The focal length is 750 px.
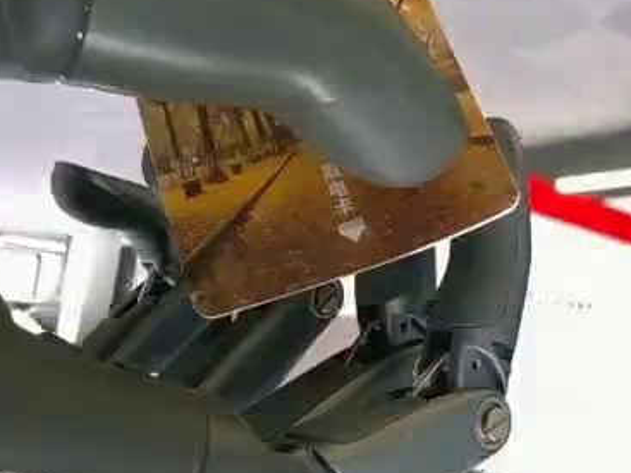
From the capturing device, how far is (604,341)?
3.016 meters

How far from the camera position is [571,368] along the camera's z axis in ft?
10.302

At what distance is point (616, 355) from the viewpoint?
9.658 feet

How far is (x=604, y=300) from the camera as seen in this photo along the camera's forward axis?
10.020 feet

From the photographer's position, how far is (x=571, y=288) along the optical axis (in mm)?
3221

